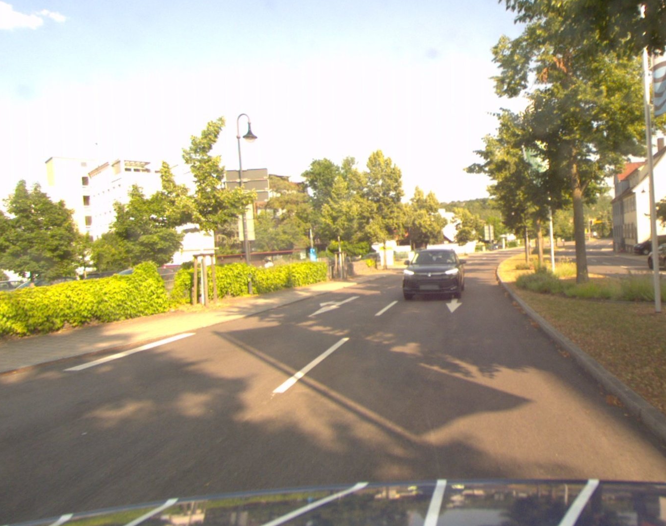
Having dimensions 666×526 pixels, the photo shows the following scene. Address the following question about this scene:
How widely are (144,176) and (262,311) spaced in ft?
234

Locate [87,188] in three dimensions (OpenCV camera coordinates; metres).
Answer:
(-40.79, -13.17, 91.55)

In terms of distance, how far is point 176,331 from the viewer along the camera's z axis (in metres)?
11.4

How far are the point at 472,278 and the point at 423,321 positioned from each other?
14.0 meters

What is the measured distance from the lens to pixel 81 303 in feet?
38.0

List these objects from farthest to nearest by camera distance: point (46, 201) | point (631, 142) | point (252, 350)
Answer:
1. point (46, 201)
2. point (631, 142)
3. point (252, 350)

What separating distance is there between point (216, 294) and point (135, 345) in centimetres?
607

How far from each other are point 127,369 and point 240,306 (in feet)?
24.6

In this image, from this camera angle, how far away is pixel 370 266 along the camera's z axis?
33.9 m

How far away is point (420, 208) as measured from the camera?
50974 mm

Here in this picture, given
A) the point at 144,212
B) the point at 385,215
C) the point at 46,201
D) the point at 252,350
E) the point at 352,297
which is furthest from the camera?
the point at 385,215

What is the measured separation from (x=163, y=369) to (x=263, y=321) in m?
4.74

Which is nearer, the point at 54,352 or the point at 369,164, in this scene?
the point at 54,352

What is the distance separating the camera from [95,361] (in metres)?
8.89

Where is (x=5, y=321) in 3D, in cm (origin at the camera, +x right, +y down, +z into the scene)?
(-582, 107, 1015)

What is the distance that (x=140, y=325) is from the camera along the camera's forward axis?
12.6 m

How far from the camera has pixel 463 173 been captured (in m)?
13.7

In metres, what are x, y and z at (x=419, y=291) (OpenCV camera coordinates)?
(2.74, 0.87, 13.52)

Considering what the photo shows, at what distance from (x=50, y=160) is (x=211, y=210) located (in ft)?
292

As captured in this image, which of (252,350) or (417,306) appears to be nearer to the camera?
(252,350)

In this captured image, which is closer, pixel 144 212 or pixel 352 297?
pixel 352 297

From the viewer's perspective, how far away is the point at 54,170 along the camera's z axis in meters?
89.2

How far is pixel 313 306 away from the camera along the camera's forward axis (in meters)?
15.0
